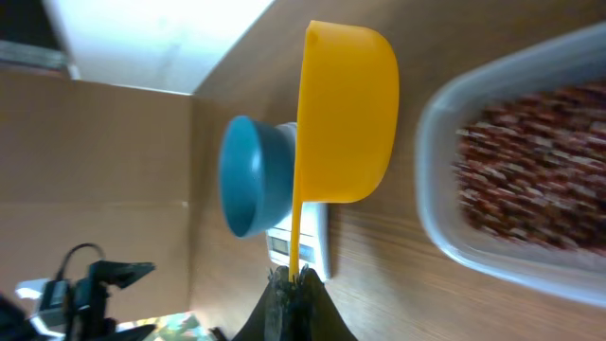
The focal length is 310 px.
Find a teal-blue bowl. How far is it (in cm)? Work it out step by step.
Pixel: (261, 188)
Endpoints: (256, 121), (256, 234)
Size in the image = 234 - 121 = 113 px
Physical size ~ 14.1 cm
Distance from the camera = focal length * physical size / size in the image = 310 * 14.1 / 113 = 38.7 cm
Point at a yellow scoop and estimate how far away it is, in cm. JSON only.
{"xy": [347, 93], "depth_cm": 10.1}
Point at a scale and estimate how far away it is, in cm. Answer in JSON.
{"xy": [314, 211], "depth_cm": 40.7}
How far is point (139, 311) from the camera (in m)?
1.063
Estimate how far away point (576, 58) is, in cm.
14.4
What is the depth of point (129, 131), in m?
1.087
